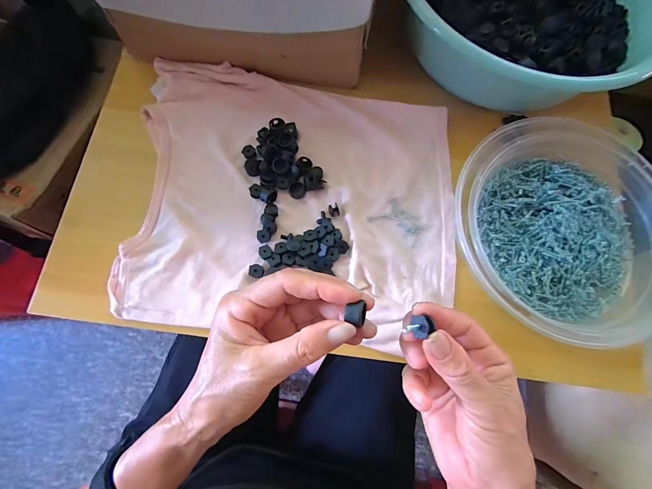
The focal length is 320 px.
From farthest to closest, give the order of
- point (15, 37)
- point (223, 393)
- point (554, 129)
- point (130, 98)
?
1. point (15, 37)
2. point (130, 98)
3. point (554, 129)
4. point (223, 393)

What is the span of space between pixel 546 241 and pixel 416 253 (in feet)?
0.403

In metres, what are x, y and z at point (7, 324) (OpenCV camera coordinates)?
(-0.767, 0.193, 0.761)

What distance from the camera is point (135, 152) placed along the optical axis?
376 millimetres

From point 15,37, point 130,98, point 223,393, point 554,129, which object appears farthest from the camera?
point 15,37

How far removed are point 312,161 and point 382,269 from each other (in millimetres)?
137

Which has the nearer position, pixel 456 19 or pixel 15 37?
pixel 456 19

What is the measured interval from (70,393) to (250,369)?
83.0 cm

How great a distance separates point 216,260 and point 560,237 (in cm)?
33.8

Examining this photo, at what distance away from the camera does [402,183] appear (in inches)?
13.50

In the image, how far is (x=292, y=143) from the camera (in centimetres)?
33.1

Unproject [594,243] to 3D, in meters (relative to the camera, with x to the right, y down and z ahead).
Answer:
(0.265, -0.001, 0.313)

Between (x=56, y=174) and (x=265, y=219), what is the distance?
286 mm

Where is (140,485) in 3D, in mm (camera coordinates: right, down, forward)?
(-123, 160, 210)

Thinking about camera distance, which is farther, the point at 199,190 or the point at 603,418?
the point at 603,418

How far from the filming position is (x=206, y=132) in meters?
0.349

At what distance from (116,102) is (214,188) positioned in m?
0.159

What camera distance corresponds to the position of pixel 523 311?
280 millimetres

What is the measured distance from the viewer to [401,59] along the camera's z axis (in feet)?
1.239

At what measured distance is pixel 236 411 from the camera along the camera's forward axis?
0.192 metres

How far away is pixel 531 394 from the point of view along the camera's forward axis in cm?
52.2

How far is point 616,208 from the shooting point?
0.328 meters
